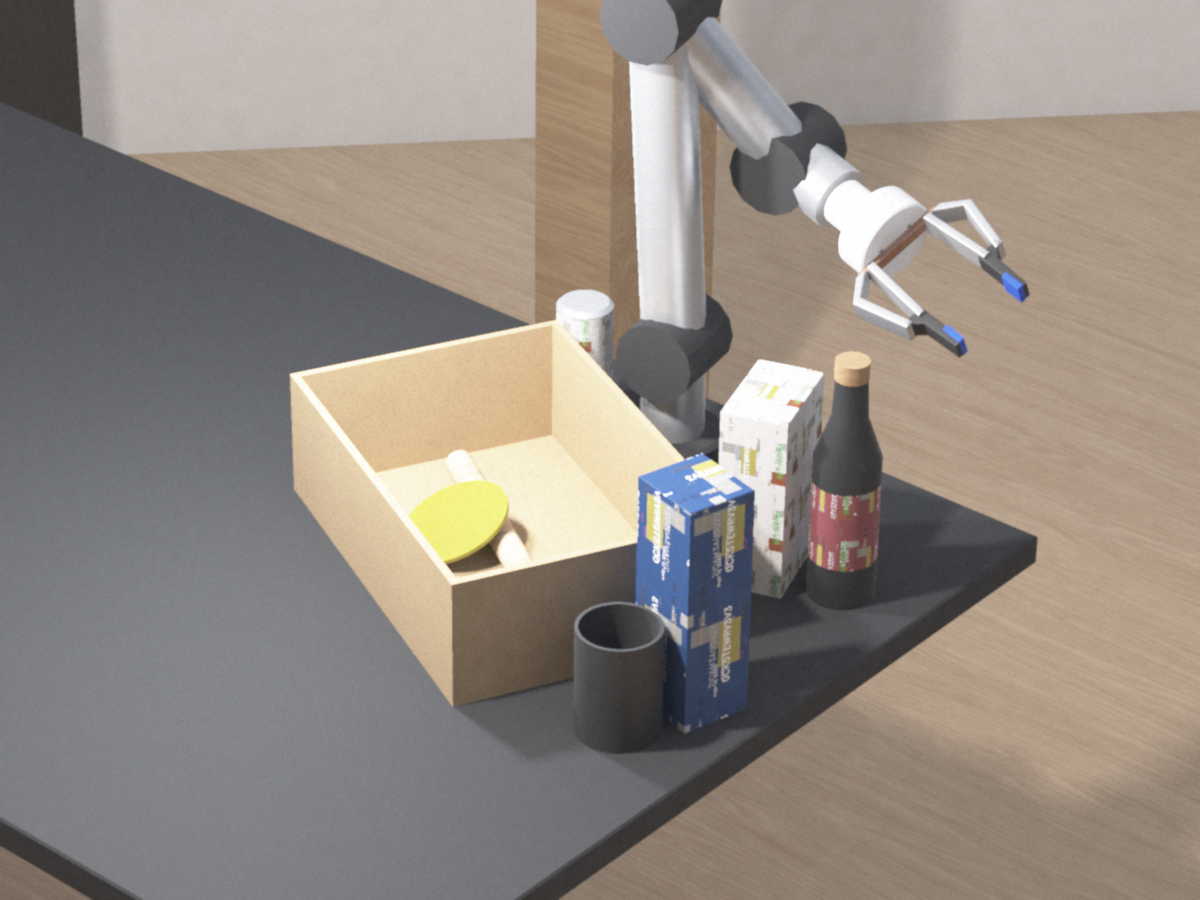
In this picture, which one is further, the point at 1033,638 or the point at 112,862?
the point at 1033,638

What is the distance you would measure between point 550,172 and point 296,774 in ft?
5.681

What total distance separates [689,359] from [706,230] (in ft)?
4.715

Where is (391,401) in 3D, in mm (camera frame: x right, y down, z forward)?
(-189, -44, 3345)

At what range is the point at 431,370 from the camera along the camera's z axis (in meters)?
3.348

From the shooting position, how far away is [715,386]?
520.1 centimetres

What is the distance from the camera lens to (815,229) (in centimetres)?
562.5

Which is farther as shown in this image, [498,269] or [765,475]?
[498,269]

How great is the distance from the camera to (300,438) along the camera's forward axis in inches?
130.10

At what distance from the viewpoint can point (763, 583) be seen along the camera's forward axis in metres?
3.204

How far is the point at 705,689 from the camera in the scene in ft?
9.904

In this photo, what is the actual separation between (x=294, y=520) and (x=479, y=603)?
34.5 centimetres

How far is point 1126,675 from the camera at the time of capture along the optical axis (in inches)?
180.45

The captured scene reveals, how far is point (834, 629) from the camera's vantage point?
10.384ft

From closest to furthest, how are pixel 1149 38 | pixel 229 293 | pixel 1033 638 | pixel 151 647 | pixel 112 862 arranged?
pixel 112 862 → pixel 151 647 → pixel 229 293 → pixel 1033 638 → pixel 1149 38

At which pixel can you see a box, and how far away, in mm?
(698, 585), 2960 mm

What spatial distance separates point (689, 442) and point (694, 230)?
21.2cm

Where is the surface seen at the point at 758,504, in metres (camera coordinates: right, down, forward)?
(0.136, 0.047, 3.166)
